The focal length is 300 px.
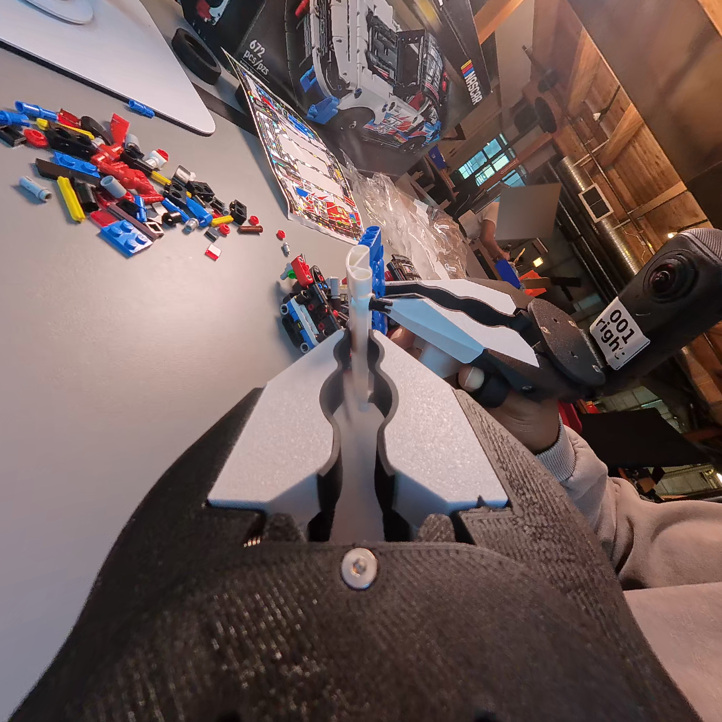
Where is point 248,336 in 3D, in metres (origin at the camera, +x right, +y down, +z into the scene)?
(-0.072, -0.016, 0.193)

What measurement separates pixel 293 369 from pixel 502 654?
85mm

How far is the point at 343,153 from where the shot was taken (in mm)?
505

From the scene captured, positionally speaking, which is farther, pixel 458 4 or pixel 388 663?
pixel 458 4

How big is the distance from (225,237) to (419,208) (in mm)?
487

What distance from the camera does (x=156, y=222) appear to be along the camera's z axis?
17.6 cm

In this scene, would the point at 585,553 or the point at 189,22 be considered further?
the point at 189,22

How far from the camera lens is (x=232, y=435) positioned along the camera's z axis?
79 mm

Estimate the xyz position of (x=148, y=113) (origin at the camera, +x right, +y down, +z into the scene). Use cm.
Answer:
(-15.0, -17.5, 21.4)

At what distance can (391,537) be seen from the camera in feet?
0.671

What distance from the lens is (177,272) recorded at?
0.573ft

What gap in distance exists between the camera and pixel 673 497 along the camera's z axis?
424.7 centimetres

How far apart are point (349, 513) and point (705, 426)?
287.19 inches

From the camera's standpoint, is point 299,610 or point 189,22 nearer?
point 299,610

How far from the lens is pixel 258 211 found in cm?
27.0

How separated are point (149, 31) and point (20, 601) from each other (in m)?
0.402

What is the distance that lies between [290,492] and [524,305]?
0.211 metres

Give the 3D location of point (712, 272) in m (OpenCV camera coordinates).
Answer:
(0.167, -0.042, 0.145)

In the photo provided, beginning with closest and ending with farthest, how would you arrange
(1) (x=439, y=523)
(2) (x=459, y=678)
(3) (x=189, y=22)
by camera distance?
(2) (x=459, y=678) → (1) (x=439, y=523) → (3) (x=189, y=22)

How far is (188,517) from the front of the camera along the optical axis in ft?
0.200

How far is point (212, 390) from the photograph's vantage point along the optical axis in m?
0.158

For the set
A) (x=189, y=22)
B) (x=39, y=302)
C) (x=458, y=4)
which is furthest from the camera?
(x=458, y=4)

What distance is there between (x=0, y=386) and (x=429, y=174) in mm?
1055
